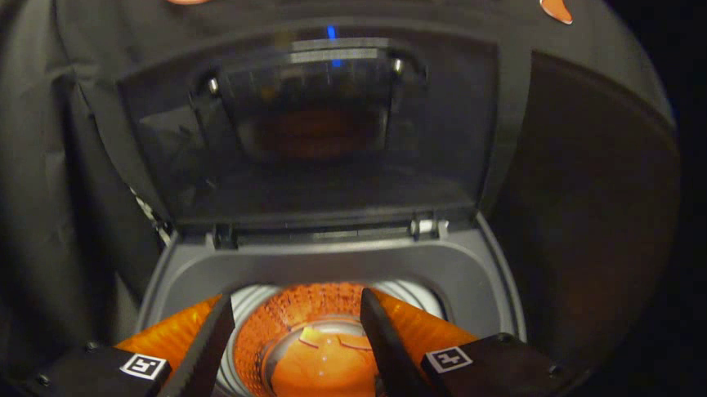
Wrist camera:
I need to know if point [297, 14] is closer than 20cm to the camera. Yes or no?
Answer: no
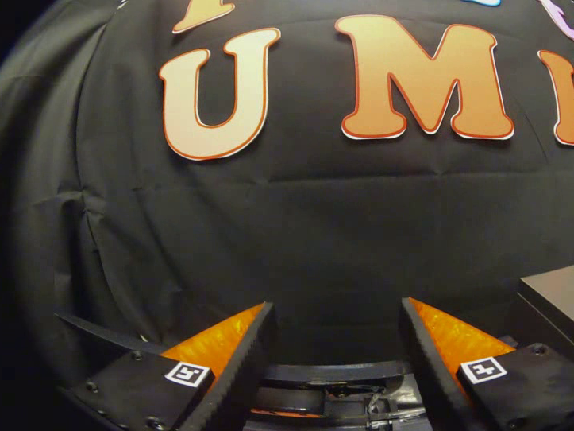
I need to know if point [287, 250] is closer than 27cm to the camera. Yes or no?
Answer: no
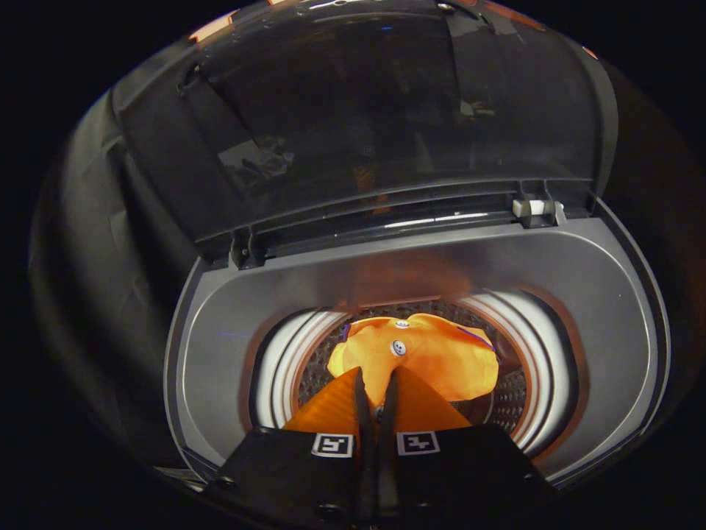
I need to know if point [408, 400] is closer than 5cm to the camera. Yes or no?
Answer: no
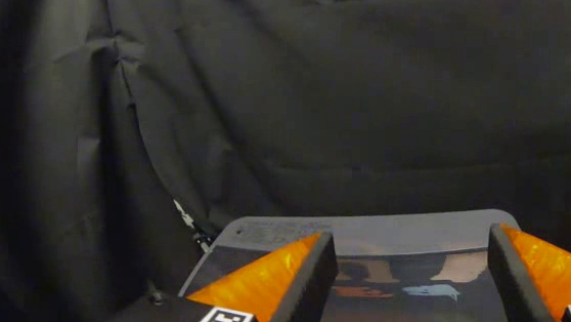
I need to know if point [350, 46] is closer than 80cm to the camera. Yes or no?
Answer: yes
